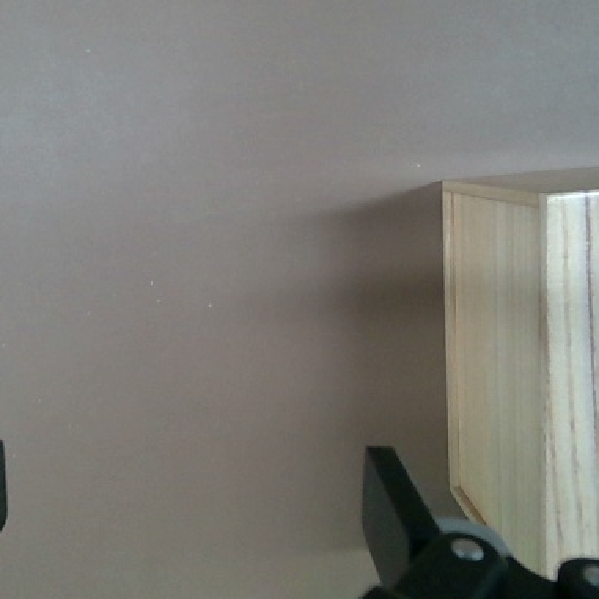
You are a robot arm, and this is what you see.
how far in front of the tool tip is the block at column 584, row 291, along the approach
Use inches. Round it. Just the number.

11

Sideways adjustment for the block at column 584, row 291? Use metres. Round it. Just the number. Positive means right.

0.27

